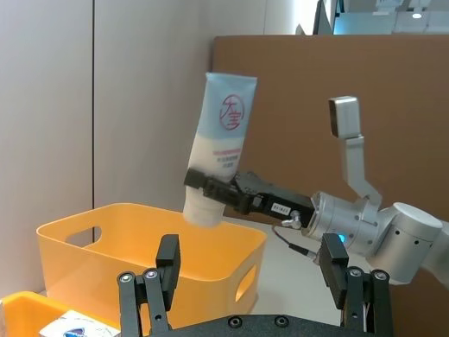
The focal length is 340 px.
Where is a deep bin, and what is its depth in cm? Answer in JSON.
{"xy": [145, 250], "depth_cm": 63.4}
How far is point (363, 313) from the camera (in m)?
0.147
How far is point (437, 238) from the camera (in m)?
0.390
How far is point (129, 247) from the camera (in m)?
0.637
